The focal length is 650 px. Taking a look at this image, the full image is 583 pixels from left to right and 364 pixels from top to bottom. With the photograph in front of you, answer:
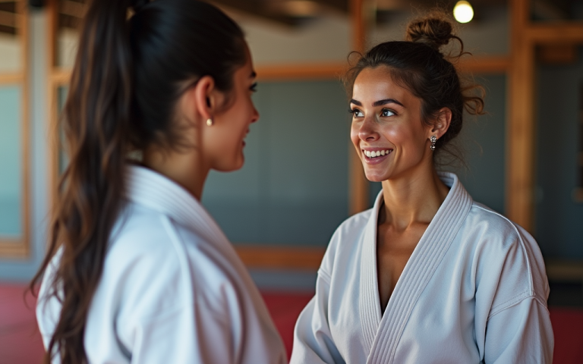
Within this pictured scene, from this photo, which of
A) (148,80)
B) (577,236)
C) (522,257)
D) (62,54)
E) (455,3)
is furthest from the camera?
(577,236)

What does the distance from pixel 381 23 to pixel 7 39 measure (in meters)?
3.72

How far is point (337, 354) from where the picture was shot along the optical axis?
1.83 m

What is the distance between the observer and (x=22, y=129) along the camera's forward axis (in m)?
6.31

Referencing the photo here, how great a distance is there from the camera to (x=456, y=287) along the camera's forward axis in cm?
163

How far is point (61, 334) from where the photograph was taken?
1.04m

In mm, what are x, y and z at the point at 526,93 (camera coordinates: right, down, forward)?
(1832, -689, 5055)

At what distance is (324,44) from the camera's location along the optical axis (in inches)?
218

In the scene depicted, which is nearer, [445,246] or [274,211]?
[445,246]

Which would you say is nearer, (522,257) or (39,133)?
(522,257)

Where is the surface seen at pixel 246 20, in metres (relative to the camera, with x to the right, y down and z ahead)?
(-0.40, -1.42, 5.71)

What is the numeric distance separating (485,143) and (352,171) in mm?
1101

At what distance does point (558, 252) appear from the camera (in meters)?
7.78

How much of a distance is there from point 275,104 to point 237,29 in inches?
177

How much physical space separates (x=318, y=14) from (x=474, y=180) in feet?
6.30

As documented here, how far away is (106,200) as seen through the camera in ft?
3.41

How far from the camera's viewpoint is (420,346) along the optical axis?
5.34ft

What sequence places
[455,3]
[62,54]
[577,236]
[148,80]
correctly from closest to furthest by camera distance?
[148,80] → [455,3] → [62,54] → [577,236]

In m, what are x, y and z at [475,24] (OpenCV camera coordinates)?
(1.45, -1.24, 5.10)

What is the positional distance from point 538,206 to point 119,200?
7.45 meters

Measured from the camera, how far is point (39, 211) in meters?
6.32

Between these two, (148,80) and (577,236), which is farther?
(577,236)

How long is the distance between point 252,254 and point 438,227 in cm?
411
